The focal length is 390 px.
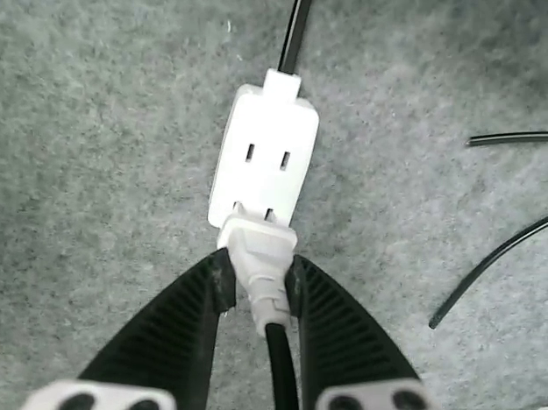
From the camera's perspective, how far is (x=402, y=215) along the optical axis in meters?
0.167

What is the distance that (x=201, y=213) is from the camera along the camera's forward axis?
15.9 cm

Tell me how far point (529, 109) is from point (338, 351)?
0.414ft

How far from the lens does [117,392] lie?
0.238 ft

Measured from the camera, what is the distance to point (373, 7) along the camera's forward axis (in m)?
0.130

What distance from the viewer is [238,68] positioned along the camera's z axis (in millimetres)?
135

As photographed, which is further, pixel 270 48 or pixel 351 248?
pixel 351 248

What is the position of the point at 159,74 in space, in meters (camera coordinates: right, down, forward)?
(-0.039, -0.044, 0.134)

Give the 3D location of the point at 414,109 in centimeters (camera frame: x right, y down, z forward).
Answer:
(5.2, -3.6, 14.7)

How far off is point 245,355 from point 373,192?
0.338ft

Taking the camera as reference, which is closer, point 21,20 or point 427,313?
point 21,20

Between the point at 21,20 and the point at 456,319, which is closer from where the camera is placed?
the point at 21,20

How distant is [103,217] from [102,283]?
3.2 cm

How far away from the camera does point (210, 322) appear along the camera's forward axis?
101mm

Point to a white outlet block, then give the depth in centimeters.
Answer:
(266, 150), 12.6 centimeters

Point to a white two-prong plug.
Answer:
[257, 252]

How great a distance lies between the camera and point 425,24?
5.26 inches

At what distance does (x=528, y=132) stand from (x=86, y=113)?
165mm

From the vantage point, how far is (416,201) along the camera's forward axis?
165 mm
